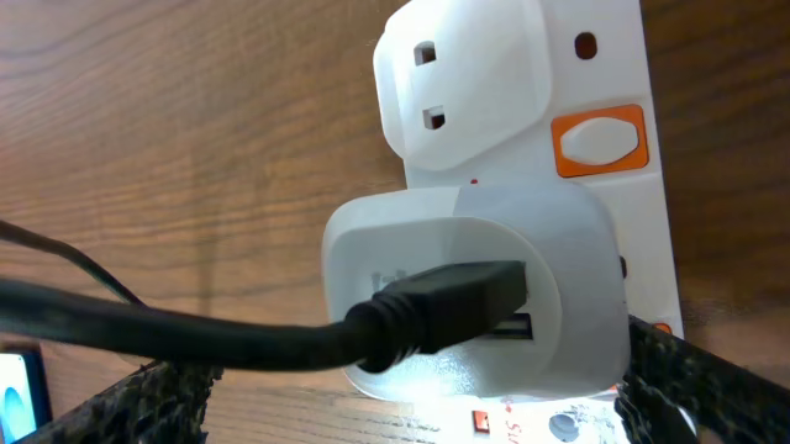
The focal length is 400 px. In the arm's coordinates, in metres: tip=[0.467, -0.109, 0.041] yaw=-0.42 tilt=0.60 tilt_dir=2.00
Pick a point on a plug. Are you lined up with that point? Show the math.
Plug: at (462, 62)
Where the gripper would land, going straight down: (390, 367)
Gap right in the image ≈ 0.010 m
Gap up in the image ≈ 0.077 m
Image right, in the arm's axes = (cos(yaw), sin(yaw)) = (cos(-0.42), sin(-0.42)) = (0.913, -0.408)
Image up, in the arm's axes = (-sin(yaw), cos(yaw)) = (0.408, 0.913)
Move = gap right * image right + gap up * image up = 0.010 * (0.913, -0.408) + 0.077 * (0.408, 0.913) = (0.041, 0.066) m
New position = tip + move = (0.467, -0.109) + (0.041, 0.066) = (0.508, -0.043) m
Length of the move = sqrt(0.041^2 + 0.066^2) = 0.078 m
Lined up (within 0.02 m)? 0.078 >= 0.02, so no
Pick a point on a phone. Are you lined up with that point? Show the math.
Phone: at (26, 411)
Where the gripper would land, going straight down: (390, 367)
Gap right in the image ≈ -0.334 m
Gap up in the image ≈ -0.120 m
Image right, in the arm's axes = (cos(yaw), sin(yaw)) = (cos(-0.42), sin(-0.42)) = (0.913, -0.408)
Image up, in the arm's axes = (-sin(yaw), cos(yaw)) = (0.408, 0.913)
Move = gap right * image right + gap up * image up = -0.334 * (0.913, -0.408) + (-0.120) * (0.408, 0.913) = (-0.354, 0.027) m
New position = tip + move = (0.467, -0.109) + (-0.354, 0.027) = (0.113, -0.082) m
Length of the move = sqrt((-0.354)^2 + 0.027^2) = 0.355 m
Lined up (within 0.02 m)? 0.355 >= 0.02, so no
